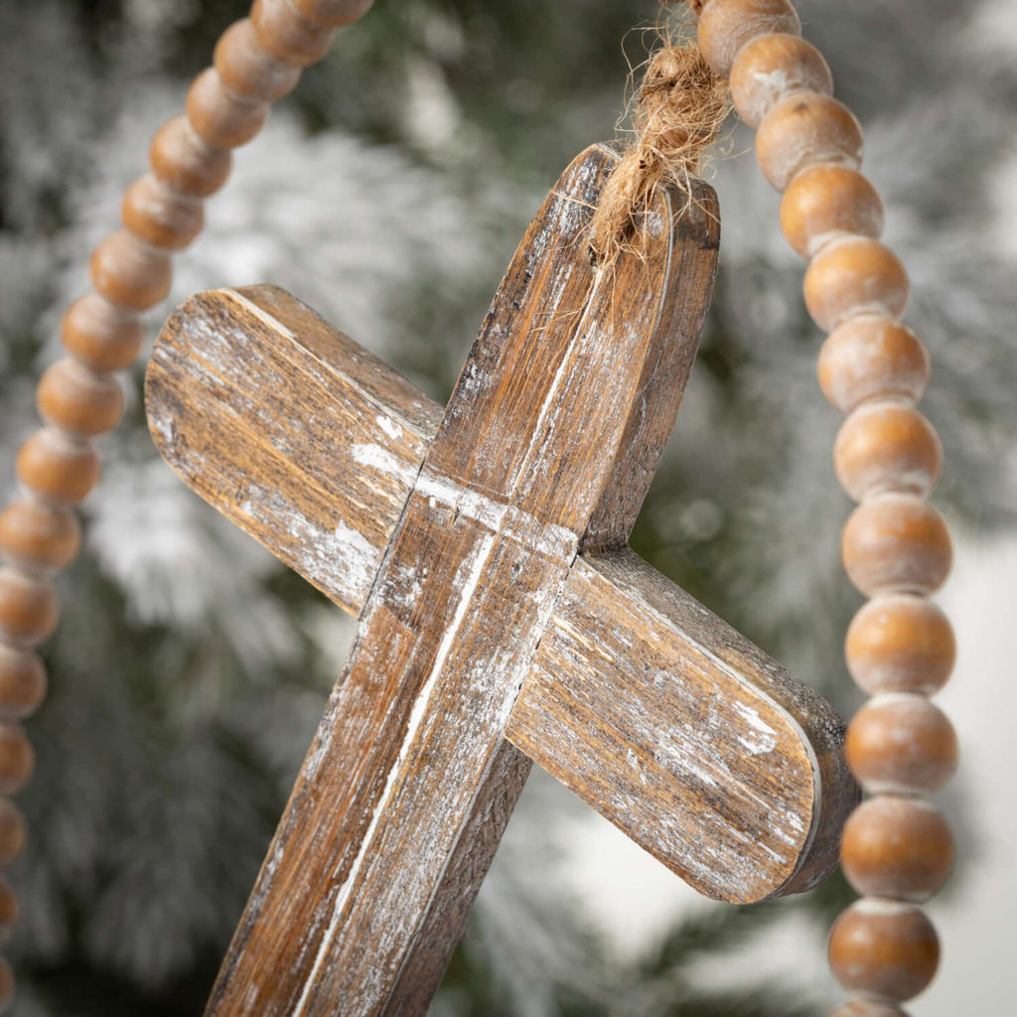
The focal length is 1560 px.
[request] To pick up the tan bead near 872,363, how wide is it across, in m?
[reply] about 0.016 meters
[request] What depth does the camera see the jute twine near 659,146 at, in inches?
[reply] about 9.6 inches
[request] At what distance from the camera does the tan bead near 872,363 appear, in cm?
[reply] about 22.2 centimeters
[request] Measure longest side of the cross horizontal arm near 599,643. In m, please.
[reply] about 0.138 meters
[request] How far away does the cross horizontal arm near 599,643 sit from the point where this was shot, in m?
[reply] about 0.251 meters
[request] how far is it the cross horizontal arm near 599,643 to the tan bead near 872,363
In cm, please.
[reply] about 6.3 centimeters
